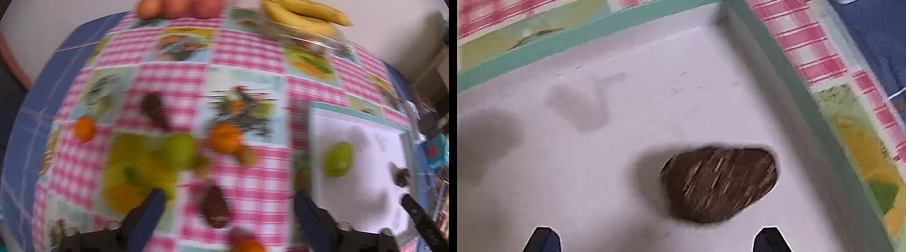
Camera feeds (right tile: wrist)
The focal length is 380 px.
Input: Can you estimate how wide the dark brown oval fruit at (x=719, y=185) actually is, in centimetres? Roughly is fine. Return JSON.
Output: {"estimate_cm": 3}
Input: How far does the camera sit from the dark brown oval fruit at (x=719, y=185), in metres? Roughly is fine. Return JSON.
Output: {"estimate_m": 0.16}
